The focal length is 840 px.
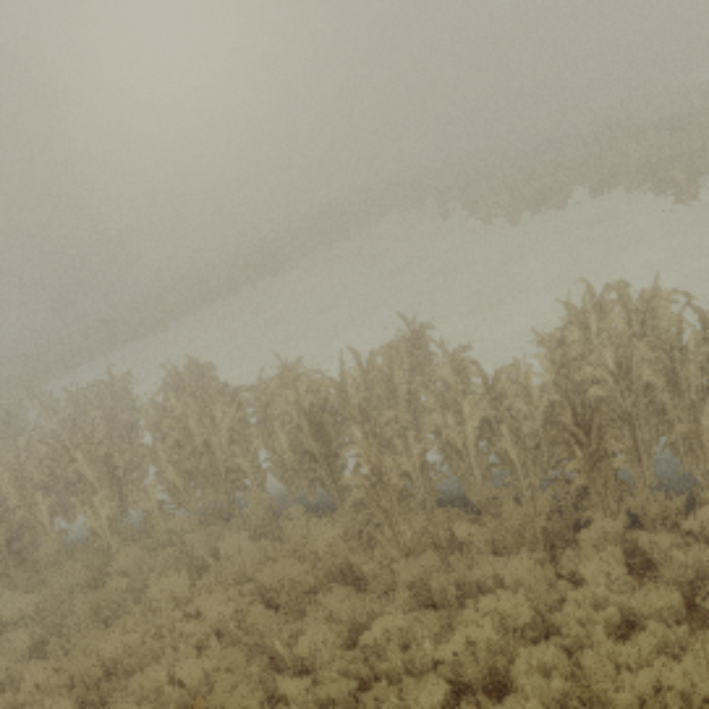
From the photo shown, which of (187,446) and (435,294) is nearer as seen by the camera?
(187,446)

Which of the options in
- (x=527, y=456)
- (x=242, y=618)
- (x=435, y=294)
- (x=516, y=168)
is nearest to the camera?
(x=242, y=618)

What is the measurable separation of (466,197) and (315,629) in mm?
31705

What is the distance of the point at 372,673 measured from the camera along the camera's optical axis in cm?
824

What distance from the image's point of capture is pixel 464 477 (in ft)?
37.3

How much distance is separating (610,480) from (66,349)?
3400 centimetres

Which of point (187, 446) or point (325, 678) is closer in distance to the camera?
point (325, 678)

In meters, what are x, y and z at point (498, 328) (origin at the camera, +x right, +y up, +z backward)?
(3.15, 0.41, -21.08)

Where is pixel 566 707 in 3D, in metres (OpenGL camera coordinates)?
(1.74, -2.96, -7.01)

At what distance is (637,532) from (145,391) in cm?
2234

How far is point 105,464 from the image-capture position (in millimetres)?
15777

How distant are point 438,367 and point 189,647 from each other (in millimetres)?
7501

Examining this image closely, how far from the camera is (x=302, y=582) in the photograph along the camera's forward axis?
973 cm

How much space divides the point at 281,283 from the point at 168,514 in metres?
29.5

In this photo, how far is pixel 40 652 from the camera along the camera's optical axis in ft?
36.2

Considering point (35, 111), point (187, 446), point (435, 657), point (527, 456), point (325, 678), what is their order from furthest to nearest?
point (35, 111) → point (187, 446) → point (527, 456) → point (325, 678) → point (435, 657)

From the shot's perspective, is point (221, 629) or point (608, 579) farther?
point (221, 629)
